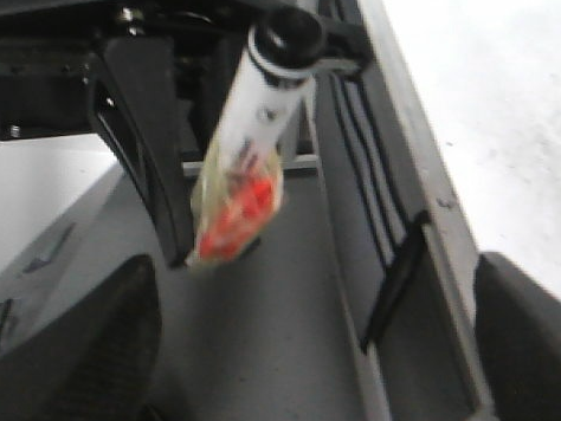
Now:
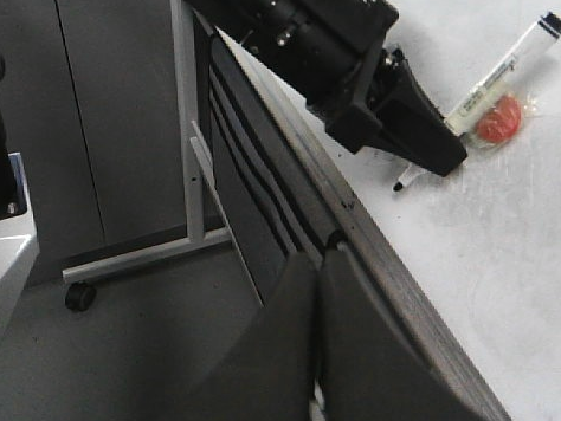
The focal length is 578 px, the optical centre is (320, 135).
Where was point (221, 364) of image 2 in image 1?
on the gripper
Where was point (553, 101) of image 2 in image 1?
out of view
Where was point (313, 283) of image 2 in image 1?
on the gripper
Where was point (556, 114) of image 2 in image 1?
out of view
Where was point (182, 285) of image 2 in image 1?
hidden
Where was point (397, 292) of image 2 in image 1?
hidden
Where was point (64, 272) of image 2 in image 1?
hidden
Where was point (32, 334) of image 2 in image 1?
[127, 214]
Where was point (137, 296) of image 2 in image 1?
hidden
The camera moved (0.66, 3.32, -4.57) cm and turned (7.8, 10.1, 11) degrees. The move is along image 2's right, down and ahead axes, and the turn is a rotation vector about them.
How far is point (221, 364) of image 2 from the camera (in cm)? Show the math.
Same point in image 1: it moves with the camera, so can't triangulate
Estimated depth ≈ 7.7 cm
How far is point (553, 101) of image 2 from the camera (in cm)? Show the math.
Same point in image 1: out of view, so can't triangulate
Estimated depth ≈ 33.2 cm
